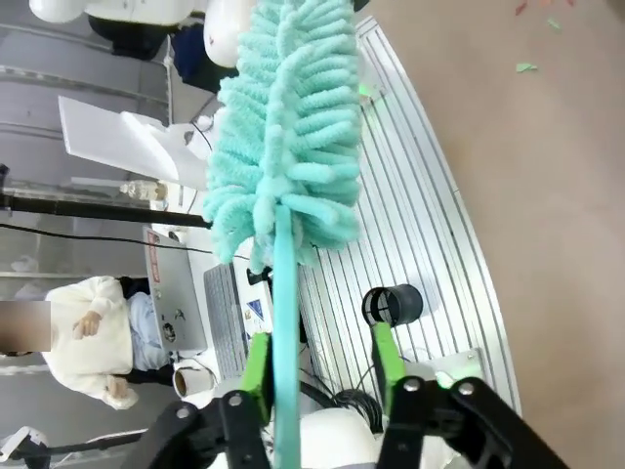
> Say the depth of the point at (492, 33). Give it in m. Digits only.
0.443
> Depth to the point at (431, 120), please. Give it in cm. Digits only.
52.3
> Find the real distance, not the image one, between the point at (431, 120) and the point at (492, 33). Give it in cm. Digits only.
18.6
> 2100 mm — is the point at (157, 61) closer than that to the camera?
No.
